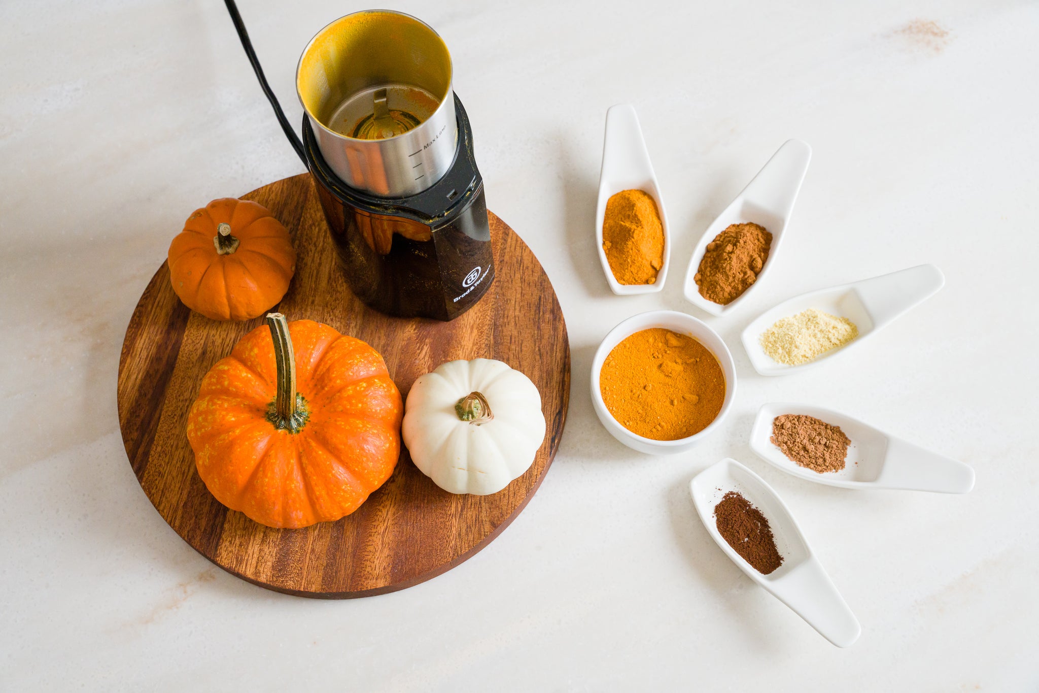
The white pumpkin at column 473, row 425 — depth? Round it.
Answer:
0.49m
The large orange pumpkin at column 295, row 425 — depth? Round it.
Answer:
0.48m
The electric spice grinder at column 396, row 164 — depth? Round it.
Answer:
0.45m
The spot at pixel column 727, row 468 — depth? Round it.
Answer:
0.56m
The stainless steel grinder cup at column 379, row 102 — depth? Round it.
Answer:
0.50m
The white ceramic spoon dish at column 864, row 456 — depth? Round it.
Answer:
0.57m
